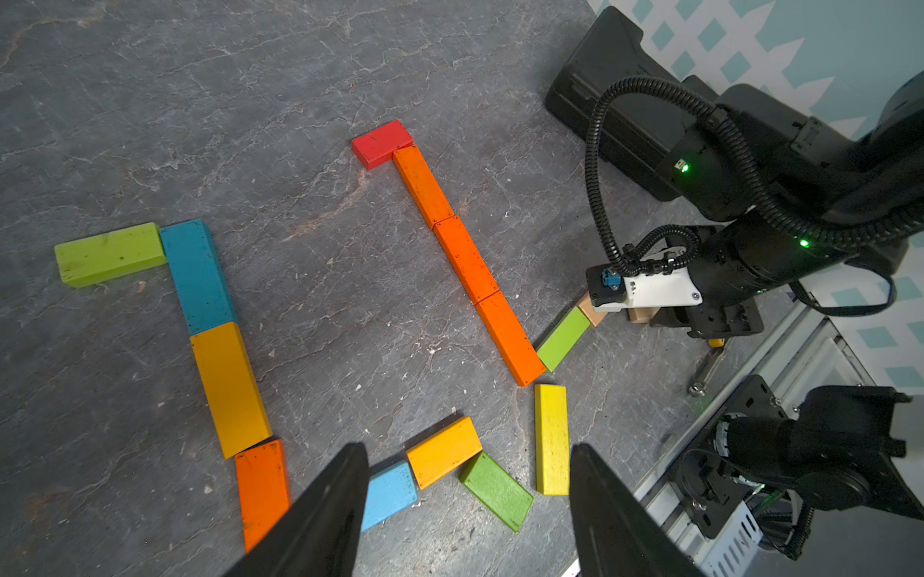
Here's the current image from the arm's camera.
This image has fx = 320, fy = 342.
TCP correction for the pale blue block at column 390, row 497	Left 6 cm / down 17 cm.
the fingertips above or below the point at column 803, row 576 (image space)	Above.
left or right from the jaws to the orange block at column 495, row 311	Right.
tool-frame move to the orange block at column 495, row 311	Right 3 cm / down 9 cm / forward 21 cm.
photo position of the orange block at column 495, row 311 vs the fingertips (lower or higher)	Higher.
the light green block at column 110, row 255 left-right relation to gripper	Left.
